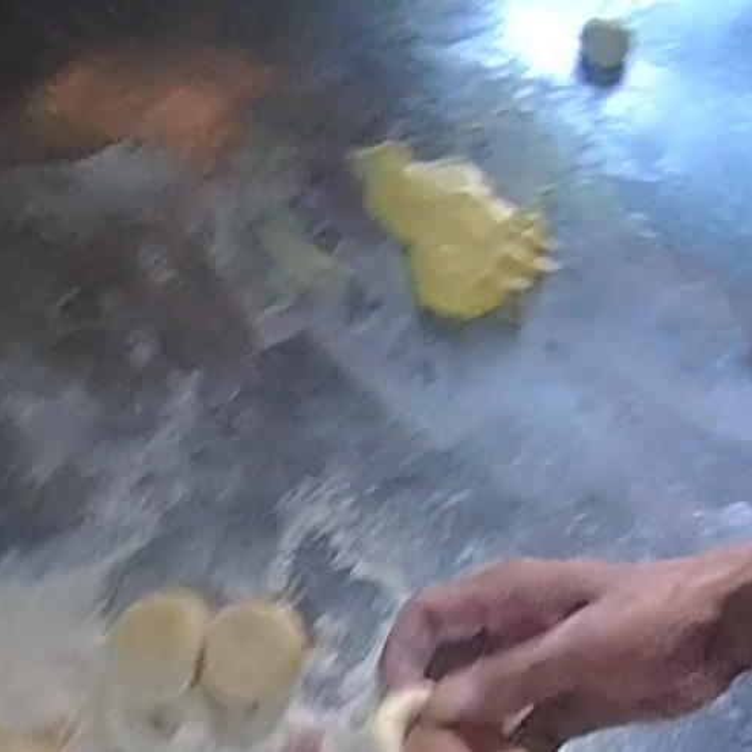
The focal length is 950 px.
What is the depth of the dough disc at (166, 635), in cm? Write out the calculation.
Edges: (160, 591), (160, 694)
Real size ≈ 4.7 cm
Size in pixels = 694 - 591 = 103 px
Distance = focal length * real size / size in pixels = 950 * 4.7 / 103 = 43.3 cm
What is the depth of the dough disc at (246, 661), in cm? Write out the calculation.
Edges: (246, 599), (246, 707)
Real size ≈ 4.9 cm
Size in pixels = 707 - 599 = 108 px
Distance = focal length * real size / size in pixels = 950 * 4.9 / 108 = 43.1 cm
